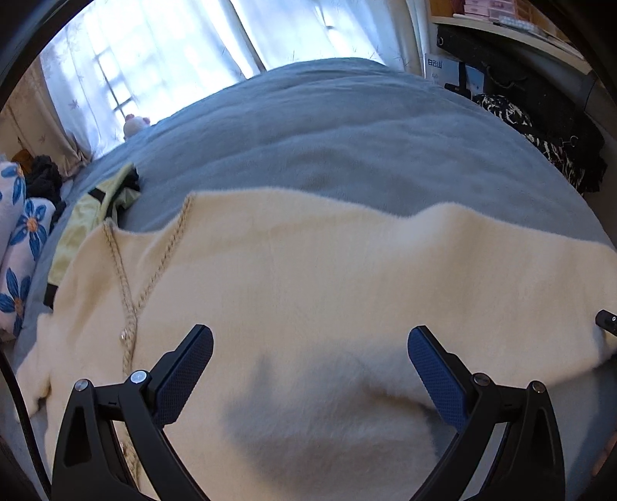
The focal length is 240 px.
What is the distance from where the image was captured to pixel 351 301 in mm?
177

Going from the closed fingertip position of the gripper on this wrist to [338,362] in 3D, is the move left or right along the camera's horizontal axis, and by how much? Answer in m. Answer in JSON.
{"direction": "right", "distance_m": 0.021}

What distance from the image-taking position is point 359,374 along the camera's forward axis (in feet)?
0.47

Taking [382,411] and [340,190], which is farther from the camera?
[340,190]

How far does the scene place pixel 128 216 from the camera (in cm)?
35.2

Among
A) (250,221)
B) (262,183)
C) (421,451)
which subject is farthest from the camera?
(262,183)

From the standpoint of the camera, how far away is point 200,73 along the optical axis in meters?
0.75

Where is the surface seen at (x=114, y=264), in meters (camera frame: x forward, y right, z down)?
(0.269, -0.287, 0.003)

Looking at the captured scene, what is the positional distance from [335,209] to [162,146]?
1.786ft

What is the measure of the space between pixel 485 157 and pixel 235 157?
16.08 inches

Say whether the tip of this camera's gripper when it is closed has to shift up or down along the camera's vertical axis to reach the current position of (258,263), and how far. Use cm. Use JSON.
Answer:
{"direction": "up", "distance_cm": 3.4}

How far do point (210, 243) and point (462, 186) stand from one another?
1.008ft

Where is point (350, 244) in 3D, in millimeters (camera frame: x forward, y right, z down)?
(208, 38, -15)

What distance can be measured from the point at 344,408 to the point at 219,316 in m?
0.13

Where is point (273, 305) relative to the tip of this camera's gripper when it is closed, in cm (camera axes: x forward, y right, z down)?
(5.8, -2.7, 0.0)

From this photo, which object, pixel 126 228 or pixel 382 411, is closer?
pixel 382 411

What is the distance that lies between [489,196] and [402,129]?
0.631ft

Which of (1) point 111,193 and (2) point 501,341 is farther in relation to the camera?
(1) point 111,193

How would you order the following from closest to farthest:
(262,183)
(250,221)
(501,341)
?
(501,341)
(250,221)
(262,183)

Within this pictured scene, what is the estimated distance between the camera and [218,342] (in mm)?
178

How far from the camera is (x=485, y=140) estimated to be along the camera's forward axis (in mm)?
279

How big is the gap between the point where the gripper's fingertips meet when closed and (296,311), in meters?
0.05

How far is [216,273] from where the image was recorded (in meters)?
0.22

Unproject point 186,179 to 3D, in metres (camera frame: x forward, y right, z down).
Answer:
(0.367, -0.214, -0.148)

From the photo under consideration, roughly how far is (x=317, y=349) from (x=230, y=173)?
0.29 m

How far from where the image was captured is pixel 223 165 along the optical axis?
1.181ft

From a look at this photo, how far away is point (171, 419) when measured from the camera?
6.2 centimetres
